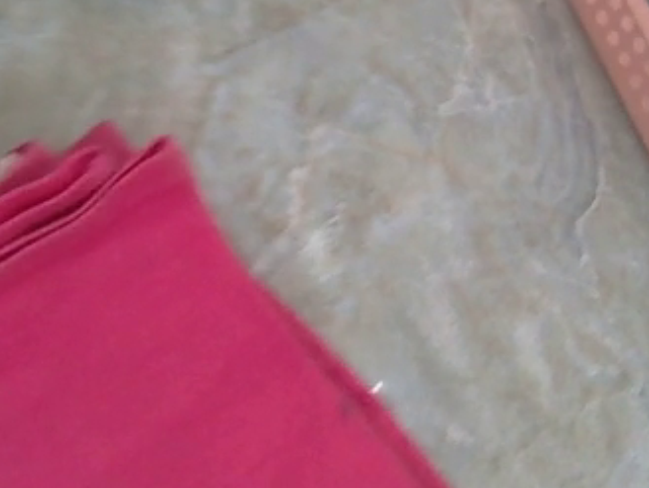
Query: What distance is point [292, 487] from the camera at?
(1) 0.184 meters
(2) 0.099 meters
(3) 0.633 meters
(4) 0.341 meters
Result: 4
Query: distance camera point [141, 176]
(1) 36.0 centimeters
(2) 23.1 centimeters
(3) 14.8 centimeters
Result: 1
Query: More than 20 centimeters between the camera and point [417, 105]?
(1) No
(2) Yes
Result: 2
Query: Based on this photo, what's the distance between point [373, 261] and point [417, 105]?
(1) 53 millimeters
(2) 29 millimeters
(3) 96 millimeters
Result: 3
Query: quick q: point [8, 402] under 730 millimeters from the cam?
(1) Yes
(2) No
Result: 1
